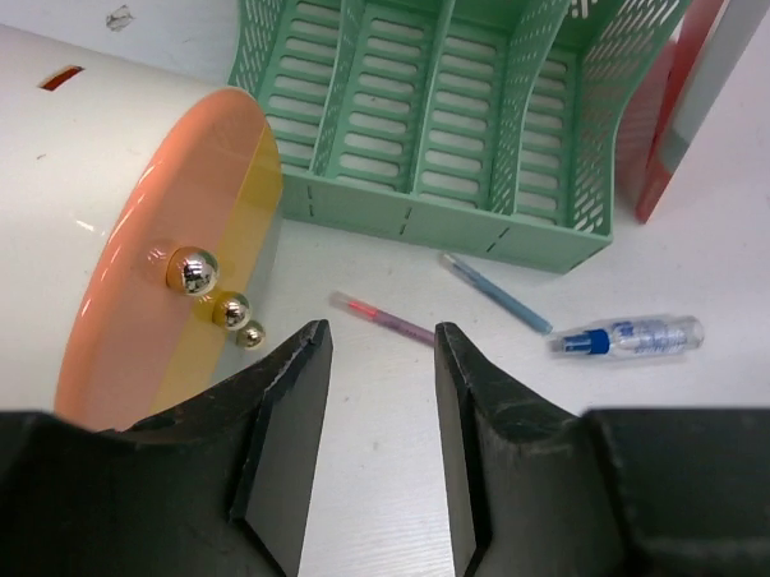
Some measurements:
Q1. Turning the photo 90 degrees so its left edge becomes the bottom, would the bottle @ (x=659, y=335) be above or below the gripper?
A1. above

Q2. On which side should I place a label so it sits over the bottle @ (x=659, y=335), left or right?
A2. right

